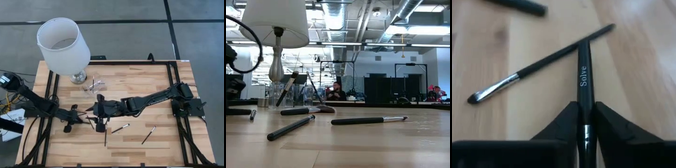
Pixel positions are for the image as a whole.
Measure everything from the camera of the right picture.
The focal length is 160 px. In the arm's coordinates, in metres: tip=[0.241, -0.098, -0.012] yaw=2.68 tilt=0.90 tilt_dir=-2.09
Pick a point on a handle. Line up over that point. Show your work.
Handle: at (583, 83)
Going straight down, the gripper lands at: (586, 109)
Gap right in the picture ≈ -0.004 m
Gap up in the picture ≈ 0.014 m
Picture right, in the arm's axes = (cos(yaw), sin(yaw)) = (cos(2.68), sin(2.68)) = (-0.895, 0.445)
Picture up, in the arm's axes = (-sin(yaw), cos(yaw)) = (-0.445, -0.895)
Move = gap right × picture right + gap up × picture up = -0.004 × (-0.895, 0.445) + 0.014 × (-0.445, -0.895) = (-0.003, -0.014) m
Target = tip + move = (0.241, -0.098) + (-0.003, -0.014) = (0.238, -0.112) m
Length of the move = √((-0.003)² + (-0.014)²) = 0.014 m
Lined up before moving (within 0.02 m)? 0.014 < 0.02, so yes
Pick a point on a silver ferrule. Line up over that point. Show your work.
Silver ferrule: at (502, 84)
Going straight down, the gripper lands at: (586, 109)
Gap right in the picture ≈ -0.062 m
Gap up in the picture ≈ 0.018 m
Picture right, in the arm's axes = (cos(yaw), sin(yaw)) = (cos(2.68), sin(2.68)) = (-0.895, 0.445)
Picture up, in the arm's axes = (-sin(yaw), cos(yaw)) = (-0.445, -0.895)
Move = gap right × picture right + gap up × picture up = -0.062 × (-0.895, 0.445) + 0.018 × (-0.445, -0.895) = (0.047, -0.044) m
Target = tip + move = (0.241, -0.098) + (0.047, -0.044) = (0.288, -0.142) m
Length of the move = √(0.047² + (-0.044)²) = 0.064 m
Lined up before moving (within 0.02 m)? 0.064 ≥ 0.02, so no
